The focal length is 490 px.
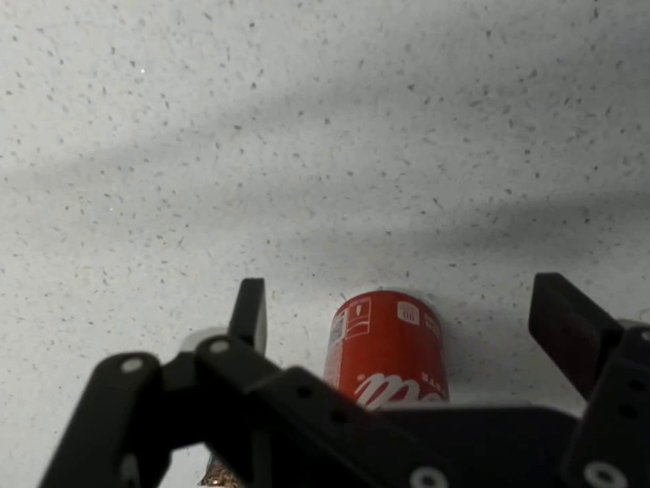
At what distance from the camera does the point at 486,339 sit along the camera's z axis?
25.8 centimetres

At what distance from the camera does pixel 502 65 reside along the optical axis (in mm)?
185

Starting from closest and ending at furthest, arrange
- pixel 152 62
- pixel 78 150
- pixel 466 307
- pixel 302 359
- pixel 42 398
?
pixel 152 62
pixel 78 150
pixel 466 307
pixel 302 359
pixel 42 398

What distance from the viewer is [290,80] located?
197 mm

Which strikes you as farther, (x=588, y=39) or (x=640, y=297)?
(x=640, y=297)

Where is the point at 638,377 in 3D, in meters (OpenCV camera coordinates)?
(0.058, 0.024, 0.094)

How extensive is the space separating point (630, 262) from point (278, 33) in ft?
0.590

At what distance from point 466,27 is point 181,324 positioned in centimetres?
20.8

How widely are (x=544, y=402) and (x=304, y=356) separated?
0.134 meters

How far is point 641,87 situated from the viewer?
0.184 metres

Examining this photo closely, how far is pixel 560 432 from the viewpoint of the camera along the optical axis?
8.9 cm

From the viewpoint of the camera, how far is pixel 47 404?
1.124 ft

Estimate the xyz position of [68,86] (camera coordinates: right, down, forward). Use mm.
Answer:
(-112, -68, 209)

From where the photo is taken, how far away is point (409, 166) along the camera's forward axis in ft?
0.693

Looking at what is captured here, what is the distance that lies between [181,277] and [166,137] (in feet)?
0.260

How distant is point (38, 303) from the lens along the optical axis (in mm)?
287

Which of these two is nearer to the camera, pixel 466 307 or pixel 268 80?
pixel 268 80

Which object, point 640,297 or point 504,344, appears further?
point 504,344

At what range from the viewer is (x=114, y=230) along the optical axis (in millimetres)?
249

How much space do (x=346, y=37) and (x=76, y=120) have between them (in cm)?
12.6

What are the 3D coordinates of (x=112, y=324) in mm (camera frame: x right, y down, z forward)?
(-126, 47, 288)

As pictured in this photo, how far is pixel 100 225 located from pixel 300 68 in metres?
0.133

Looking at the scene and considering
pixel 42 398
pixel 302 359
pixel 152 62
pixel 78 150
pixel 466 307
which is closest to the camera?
pixel 152 62
